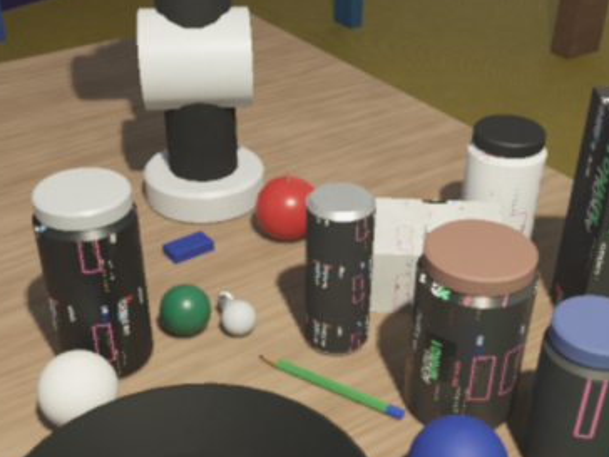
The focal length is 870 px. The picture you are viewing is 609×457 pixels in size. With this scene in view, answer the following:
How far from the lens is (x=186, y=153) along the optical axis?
0.860 metres

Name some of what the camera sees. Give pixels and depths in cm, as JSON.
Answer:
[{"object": "jar", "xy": [584, 389], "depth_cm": 53.5}, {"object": "can", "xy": [338, 267], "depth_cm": 65.3}, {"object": "pencil", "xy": [337, 387], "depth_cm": 65.9}]

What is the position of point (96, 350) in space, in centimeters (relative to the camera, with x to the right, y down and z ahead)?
(-15.6, 9.1, 65.1)

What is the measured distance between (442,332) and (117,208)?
9.38 inches

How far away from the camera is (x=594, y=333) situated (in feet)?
1.758

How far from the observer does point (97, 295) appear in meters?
0.626

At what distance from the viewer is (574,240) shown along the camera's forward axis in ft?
2.318

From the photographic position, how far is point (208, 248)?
827 millimetres

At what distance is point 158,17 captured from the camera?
0.809m

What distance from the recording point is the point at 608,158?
63.5 cm

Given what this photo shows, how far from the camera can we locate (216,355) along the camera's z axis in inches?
27.62

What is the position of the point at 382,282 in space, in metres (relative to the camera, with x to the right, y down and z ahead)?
(0.066, 0.045, 0.735)
